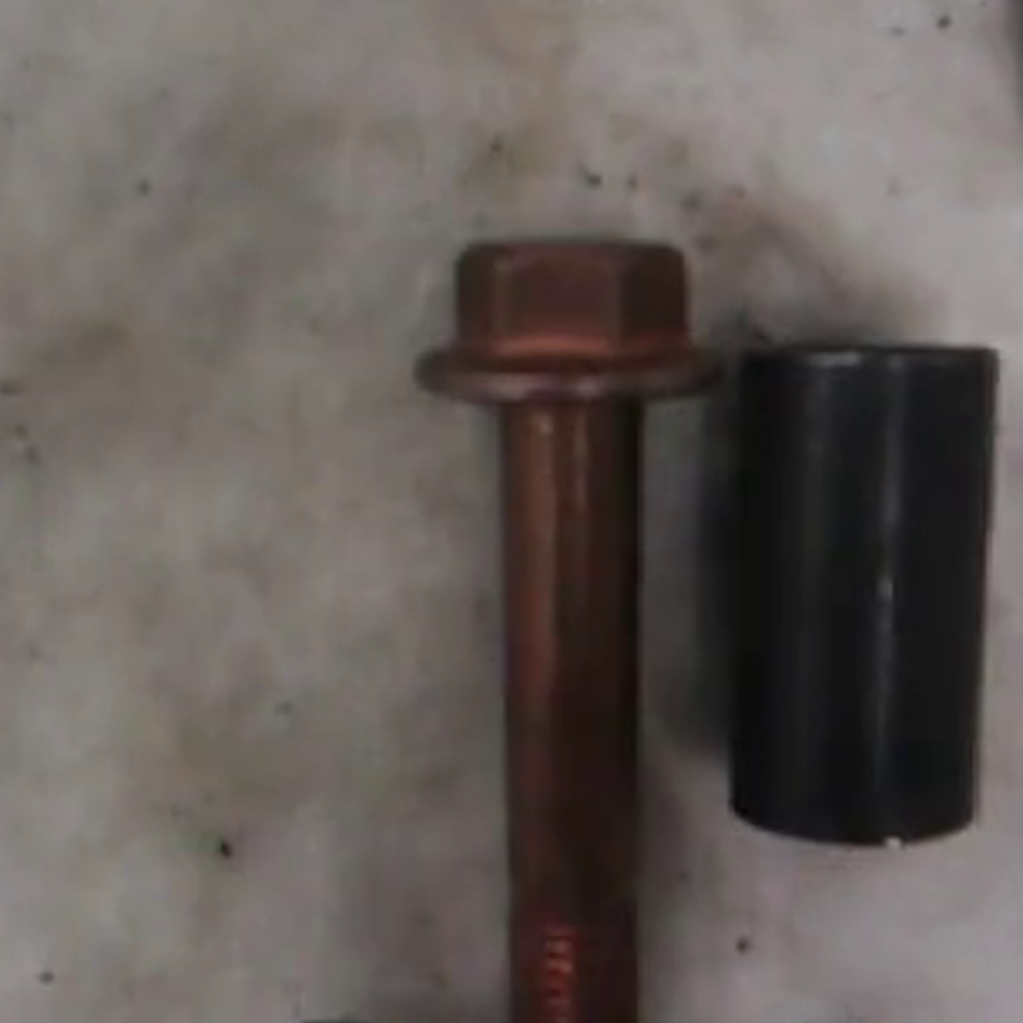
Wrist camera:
physical length of the black sleeve (millimetres)	34
the black sleeve width (real) (millimetres)	17
